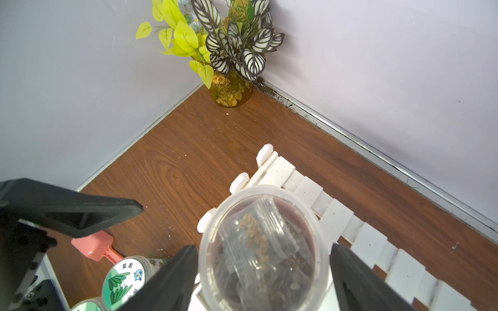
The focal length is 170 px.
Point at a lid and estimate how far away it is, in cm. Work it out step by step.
Location: (263, 254)
Opposite edges: (200, 248), (325, 248)
Apparent size = 325 - 200 = 125 px
Physical size: about 6.6 cm
Distance = focal length * physical size / apparent size = 170 * 6.6 / 125 = 9.0 cm
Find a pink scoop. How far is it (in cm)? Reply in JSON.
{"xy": [94, 245], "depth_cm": 40.5}
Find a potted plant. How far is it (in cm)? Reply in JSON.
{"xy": [227, 47], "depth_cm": 34.6}
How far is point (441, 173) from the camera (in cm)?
39.8
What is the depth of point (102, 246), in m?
0.41
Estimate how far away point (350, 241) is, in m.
0.15
